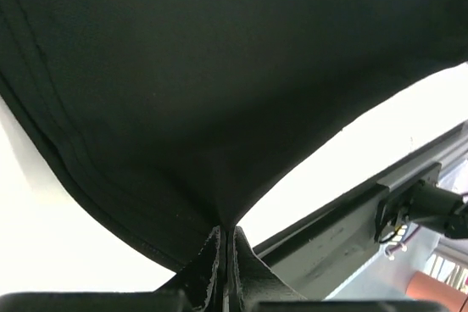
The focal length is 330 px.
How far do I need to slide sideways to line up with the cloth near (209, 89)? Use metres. 0.01 left
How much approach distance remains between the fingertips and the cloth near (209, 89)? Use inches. 3
